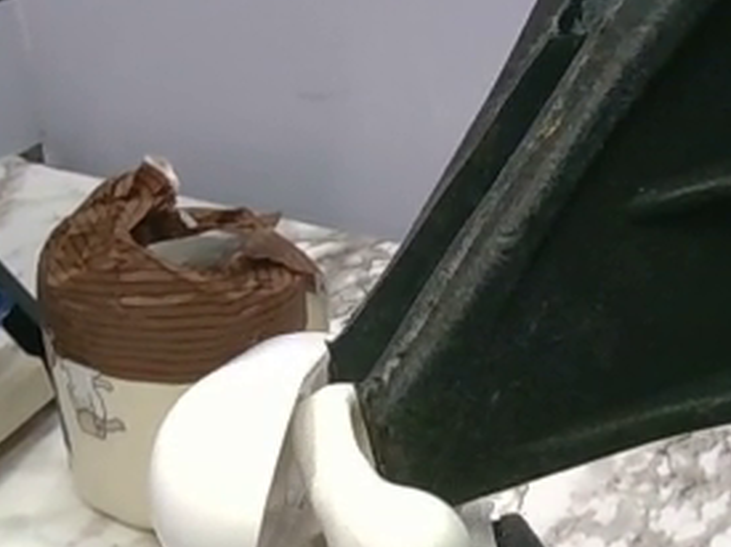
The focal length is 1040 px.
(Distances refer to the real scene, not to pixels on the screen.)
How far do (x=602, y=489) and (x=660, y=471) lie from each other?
35 mm

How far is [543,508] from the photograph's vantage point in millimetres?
482

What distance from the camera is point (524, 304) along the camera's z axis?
100 millimetres

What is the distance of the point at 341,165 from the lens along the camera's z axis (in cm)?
79.1

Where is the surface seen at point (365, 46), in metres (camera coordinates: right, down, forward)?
(0.002, -0.154, 0.743)

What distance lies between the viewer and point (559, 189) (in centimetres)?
9.7

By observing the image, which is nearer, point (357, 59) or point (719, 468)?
point (719, 468)

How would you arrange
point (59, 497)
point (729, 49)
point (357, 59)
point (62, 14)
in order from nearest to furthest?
point (729, 49), point (59, 497), point (357, 59), point (62, 14)

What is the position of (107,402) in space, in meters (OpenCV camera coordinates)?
(-0.106, 0.054, 0.434)

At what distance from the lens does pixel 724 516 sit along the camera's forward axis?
18.67 inches

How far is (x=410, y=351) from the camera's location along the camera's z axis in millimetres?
102

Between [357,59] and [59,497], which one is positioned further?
[357,59]

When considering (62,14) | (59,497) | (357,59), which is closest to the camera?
(59,497)

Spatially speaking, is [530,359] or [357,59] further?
[357,59]

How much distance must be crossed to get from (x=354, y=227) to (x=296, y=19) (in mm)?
154

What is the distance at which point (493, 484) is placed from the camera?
0.338ft

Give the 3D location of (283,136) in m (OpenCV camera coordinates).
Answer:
(-0.060, -0.100, 0.805)

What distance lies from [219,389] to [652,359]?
0.043 m

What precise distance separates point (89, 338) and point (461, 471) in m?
0.341

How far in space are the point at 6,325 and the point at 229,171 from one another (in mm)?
309

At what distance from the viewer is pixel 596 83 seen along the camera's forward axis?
9.8 cm

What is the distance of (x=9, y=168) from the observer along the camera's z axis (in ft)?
2.793

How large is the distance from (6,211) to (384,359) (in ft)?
2.383
